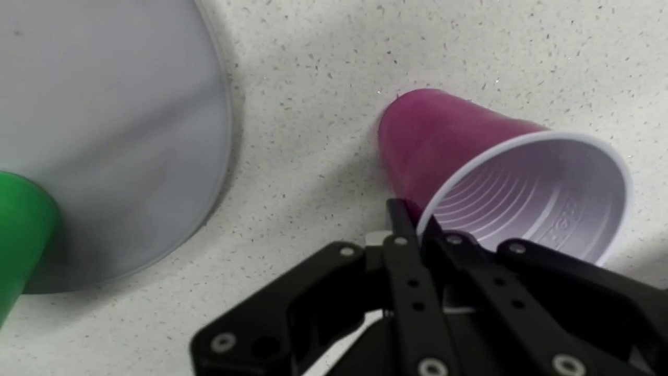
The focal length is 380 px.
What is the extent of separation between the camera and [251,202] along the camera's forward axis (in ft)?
0.863

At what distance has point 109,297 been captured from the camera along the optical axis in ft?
0.948

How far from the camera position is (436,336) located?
78 mm

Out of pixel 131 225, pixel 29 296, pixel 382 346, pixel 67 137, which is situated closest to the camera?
pixel 382 346

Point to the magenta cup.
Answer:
(443, 135)

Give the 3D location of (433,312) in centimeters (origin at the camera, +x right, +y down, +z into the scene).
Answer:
(2.1, 2.9, 8.5)

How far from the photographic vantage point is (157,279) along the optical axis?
28.6 cm

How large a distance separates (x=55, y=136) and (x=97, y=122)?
0.085ft

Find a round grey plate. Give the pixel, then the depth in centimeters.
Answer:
[146, 105], 21.5 centimeters

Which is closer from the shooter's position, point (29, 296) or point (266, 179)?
point (266, 179)

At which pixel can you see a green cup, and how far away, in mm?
(20, 224), 208 mm

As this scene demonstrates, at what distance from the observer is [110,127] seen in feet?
0.721

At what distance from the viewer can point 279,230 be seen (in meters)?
0.278

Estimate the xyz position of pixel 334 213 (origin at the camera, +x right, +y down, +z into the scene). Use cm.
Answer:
(-0.2, 2.2, 27.7)

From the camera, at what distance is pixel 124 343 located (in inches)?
12.41

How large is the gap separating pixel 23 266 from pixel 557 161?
0.898 feet

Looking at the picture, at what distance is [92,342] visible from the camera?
1.018 feet

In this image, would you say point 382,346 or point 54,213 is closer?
point 382,346

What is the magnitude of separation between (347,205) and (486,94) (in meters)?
0.118

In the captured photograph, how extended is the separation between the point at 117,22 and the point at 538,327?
0.727 ft
